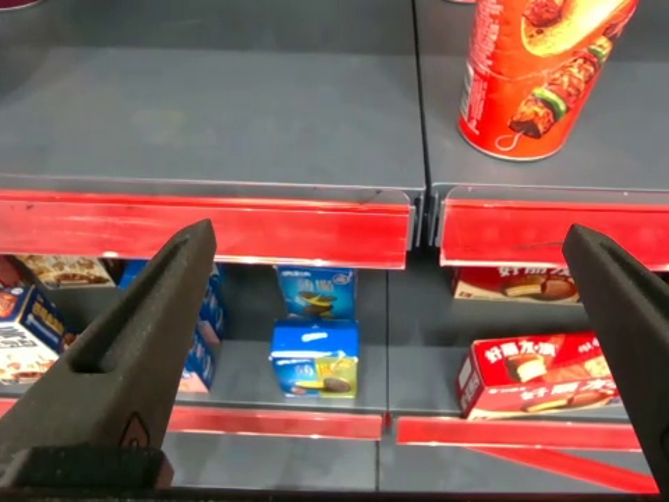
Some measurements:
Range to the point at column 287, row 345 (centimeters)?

50.9 centimeters.

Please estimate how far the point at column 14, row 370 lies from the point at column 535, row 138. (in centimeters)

64.8 centimeters.

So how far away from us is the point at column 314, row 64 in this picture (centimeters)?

35.8 centimeters.

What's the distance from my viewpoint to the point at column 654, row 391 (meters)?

0.083 meters.

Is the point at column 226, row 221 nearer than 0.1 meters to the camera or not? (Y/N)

N.

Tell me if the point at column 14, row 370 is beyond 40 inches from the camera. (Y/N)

N.

